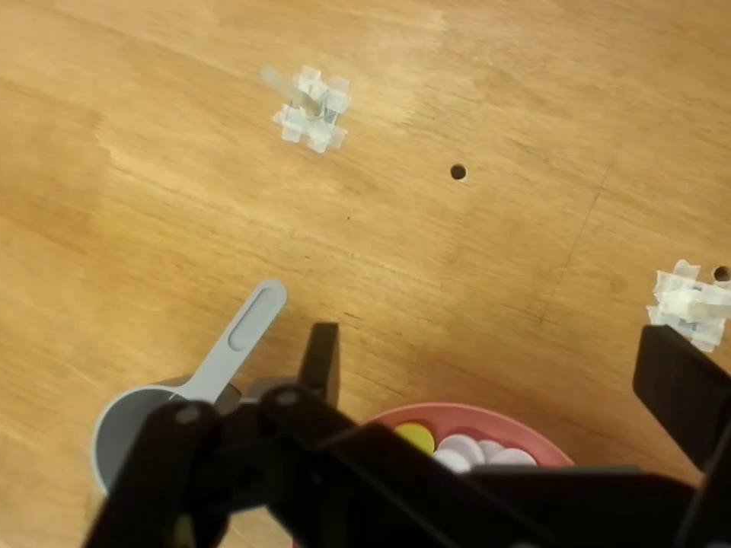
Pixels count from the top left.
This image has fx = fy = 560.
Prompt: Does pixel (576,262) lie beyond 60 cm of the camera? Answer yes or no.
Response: no

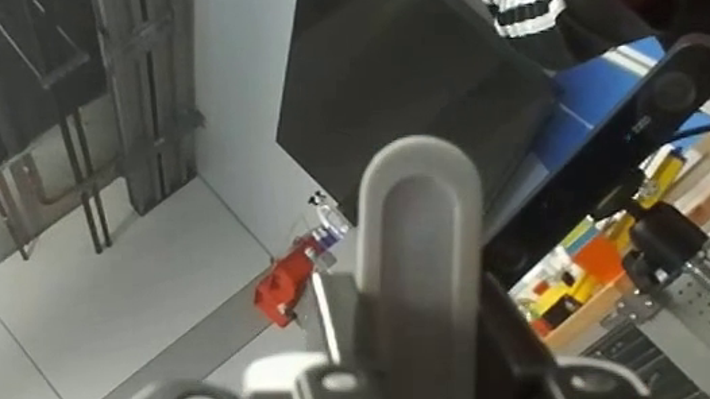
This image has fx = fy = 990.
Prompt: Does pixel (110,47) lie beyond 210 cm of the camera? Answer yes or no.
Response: yes

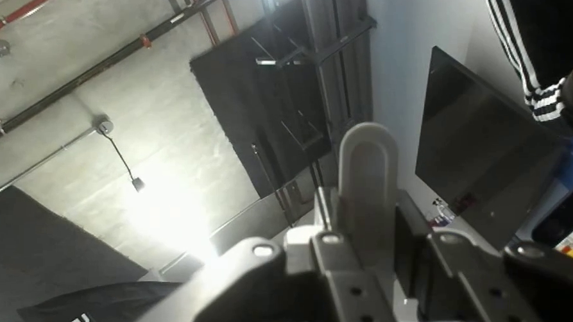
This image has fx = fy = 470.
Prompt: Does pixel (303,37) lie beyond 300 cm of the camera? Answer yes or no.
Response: yes

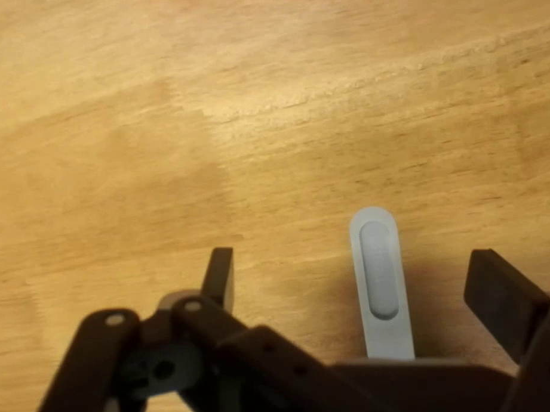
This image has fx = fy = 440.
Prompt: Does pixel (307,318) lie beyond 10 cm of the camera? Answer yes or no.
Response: yes

